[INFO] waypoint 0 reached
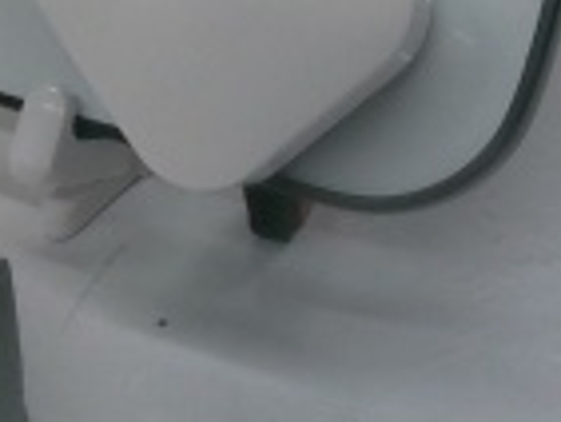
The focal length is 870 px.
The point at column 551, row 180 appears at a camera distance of 20.5 centimetres.
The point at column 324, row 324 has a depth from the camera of 17.8 centimetres.
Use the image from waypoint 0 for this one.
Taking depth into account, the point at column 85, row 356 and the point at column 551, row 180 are 11.4 centimetres apart.
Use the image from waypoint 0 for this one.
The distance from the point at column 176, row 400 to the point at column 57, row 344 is 3.0 centimetres.
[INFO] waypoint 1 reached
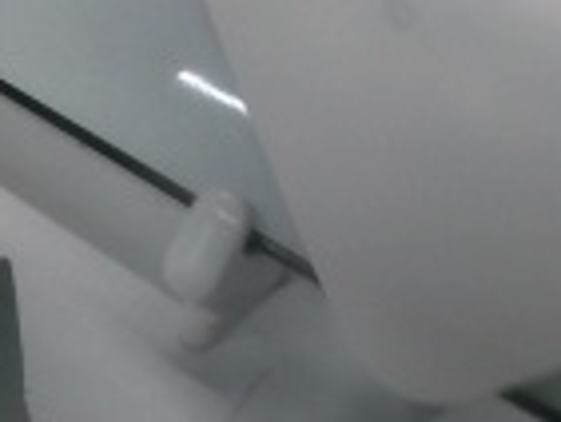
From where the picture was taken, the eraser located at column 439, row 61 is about 13.6 centimetres away.
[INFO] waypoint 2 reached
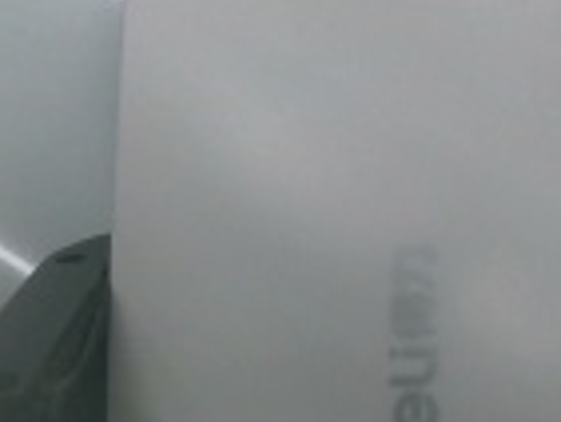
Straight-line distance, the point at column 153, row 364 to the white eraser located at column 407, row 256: 2.7 centimetres.
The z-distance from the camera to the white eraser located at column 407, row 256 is 8.1 centimetres.
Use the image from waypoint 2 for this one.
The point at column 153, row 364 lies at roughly 8.4 centimetres from the camera.
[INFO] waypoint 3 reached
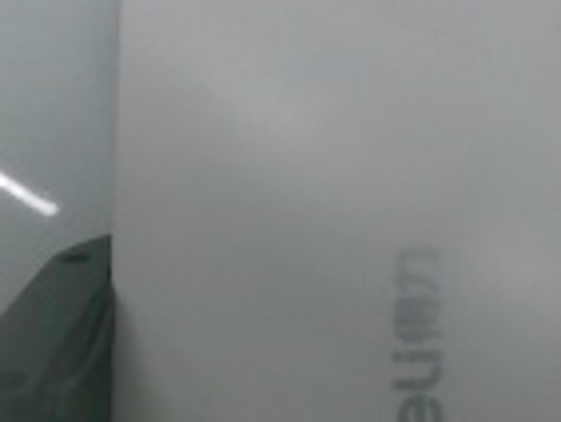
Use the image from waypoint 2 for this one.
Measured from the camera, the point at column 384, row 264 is 8.1 centimetres away.
